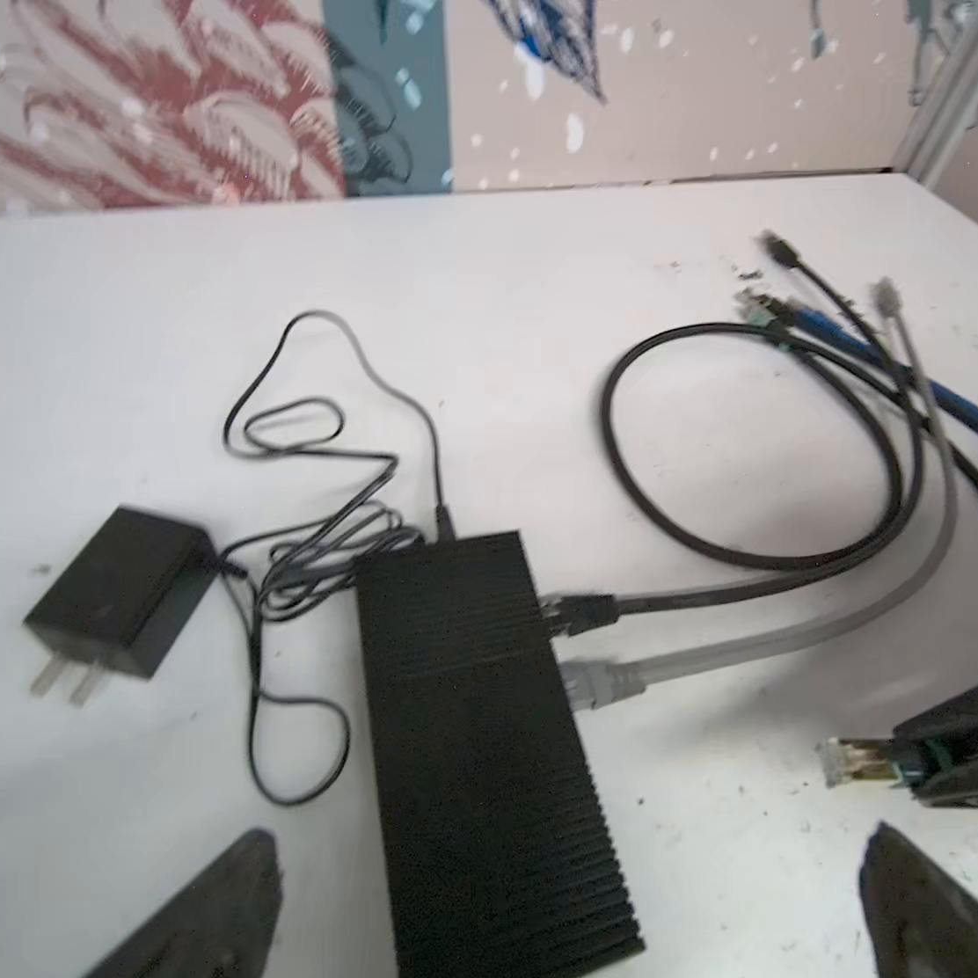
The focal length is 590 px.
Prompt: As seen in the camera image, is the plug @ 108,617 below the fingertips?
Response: no

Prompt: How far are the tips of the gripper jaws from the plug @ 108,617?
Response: 0.179 metres

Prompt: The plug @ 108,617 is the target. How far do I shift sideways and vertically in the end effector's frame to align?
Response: 0.147 metres left, 0.027 metres down

